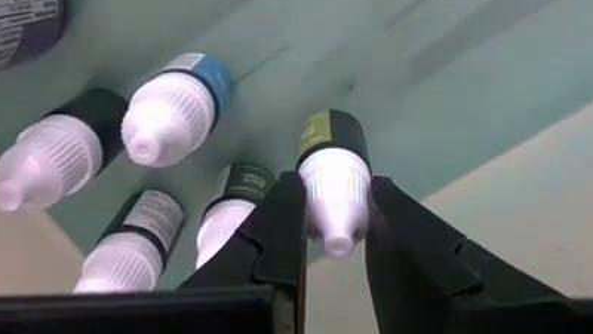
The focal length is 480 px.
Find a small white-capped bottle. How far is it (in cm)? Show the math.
Pixel: (180, 104)
Edges: (150, 80), (203, 143)
Size in the image = sqrt((203 - 150)**2 + (143 - 80)**2) = 82 px
Real size ~ 1.7 cm
Distance from the camera = focal length * real size / size in the image = 480 * 1.7 / 82 = 10.0 cm
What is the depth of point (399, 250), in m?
0.076
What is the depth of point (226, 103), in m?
0.126
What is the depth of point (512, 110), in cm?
13.7
